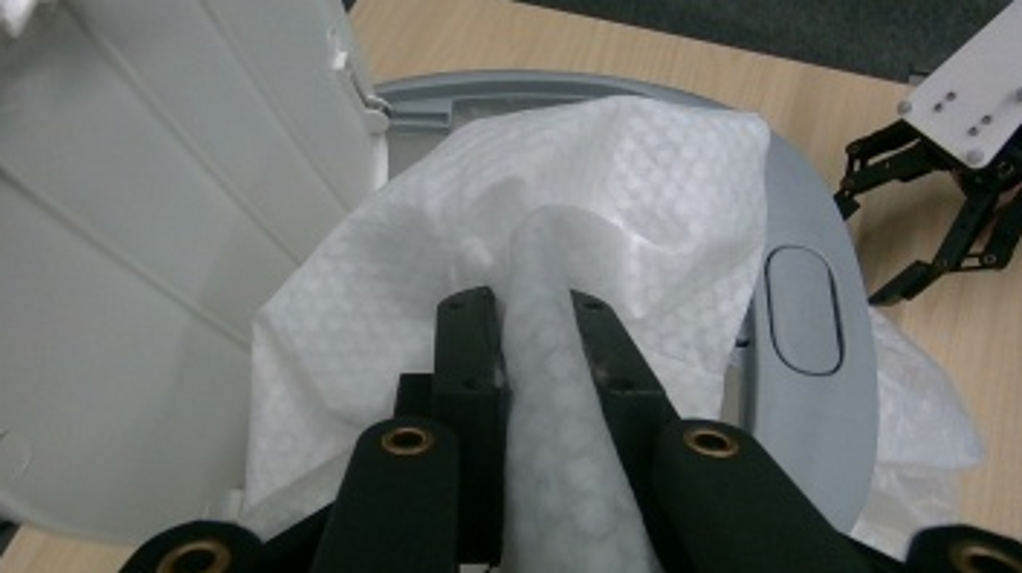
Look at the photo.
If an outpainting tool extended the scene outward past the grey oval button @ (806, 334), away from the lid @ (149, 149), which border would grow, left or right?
right

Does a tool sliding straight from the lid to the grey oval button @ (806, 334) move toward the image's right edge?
yes

